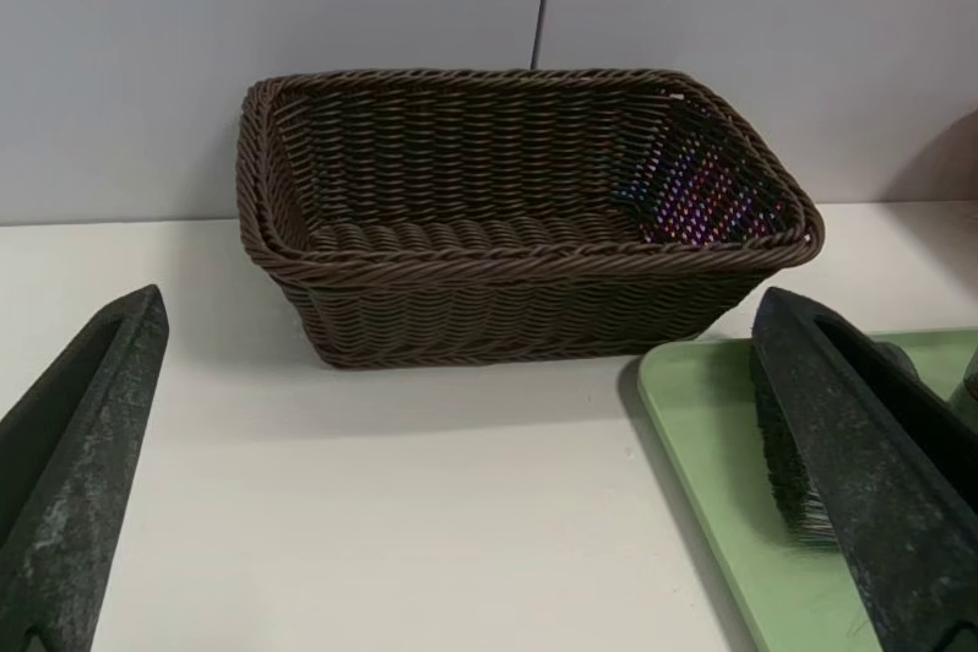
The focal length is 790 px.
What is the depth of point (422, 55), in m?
0.498
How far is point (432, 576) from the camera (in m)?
0.353
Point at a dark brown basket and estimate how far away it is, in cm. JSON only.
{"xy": [525, 215], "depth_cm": 55.6}
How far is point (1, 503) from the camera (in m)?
0.078
